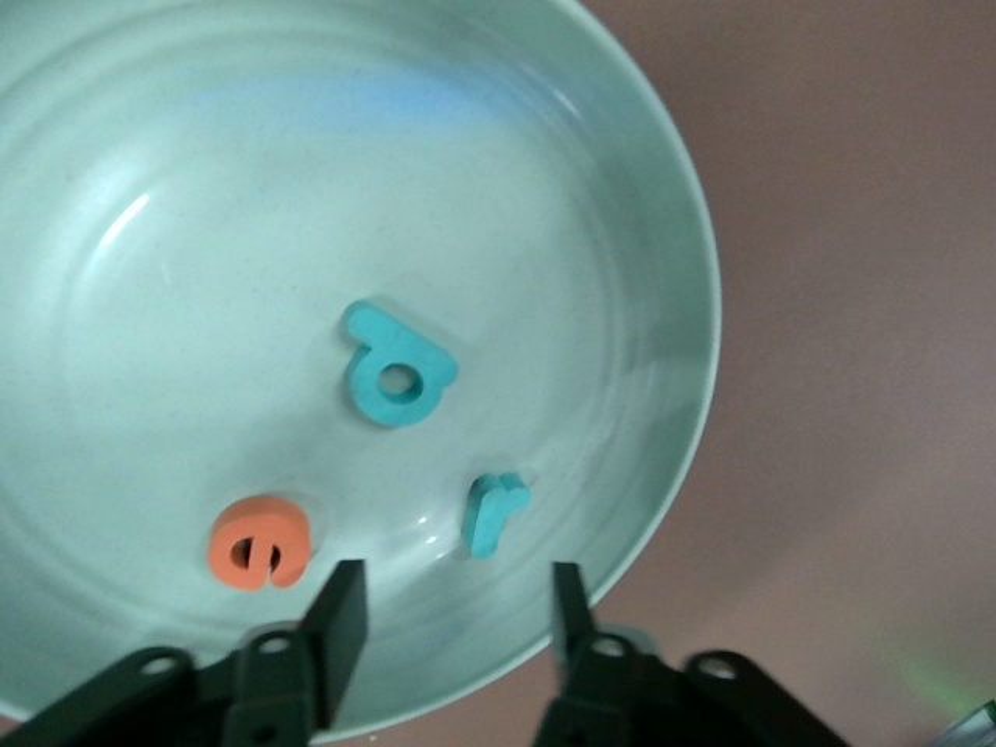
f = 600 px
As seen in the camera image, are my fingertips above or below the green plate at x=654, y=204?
below
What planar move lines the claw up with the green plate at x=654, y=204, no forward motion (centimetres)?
right: 4.8 centimeters, up: 10.3 centimeters
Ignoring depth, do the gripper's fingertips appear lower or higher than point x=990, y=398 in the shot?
lower
